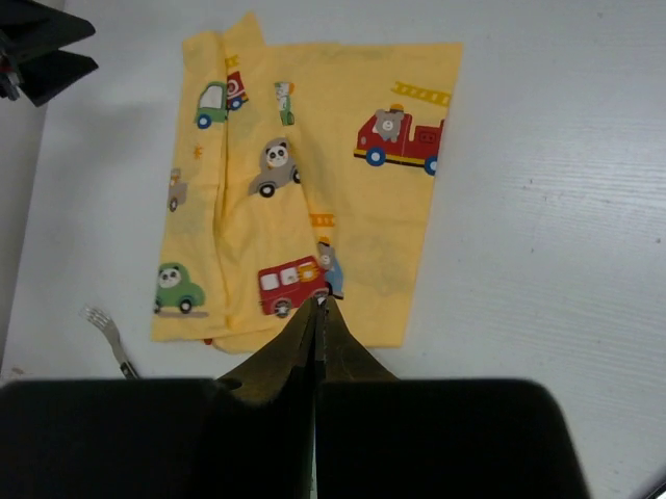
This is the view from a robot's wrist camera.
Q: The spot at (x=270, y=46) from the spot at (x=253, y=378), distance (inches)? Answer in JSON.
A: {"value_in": 18.5}
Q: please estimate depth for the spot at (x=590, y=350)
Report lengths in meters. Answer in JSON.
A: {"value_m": 0.318}
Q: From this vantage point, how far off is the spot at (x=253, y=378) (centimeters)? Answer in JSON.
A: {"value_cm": 7.7}
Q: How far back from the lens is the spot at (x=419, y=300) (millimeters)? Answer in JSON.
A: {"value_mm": 377}
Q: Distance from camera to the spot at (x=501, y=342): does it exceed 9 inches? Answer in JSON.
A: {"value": true}
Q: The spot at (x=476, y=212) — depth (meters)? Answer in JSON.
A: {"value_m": 0.360}
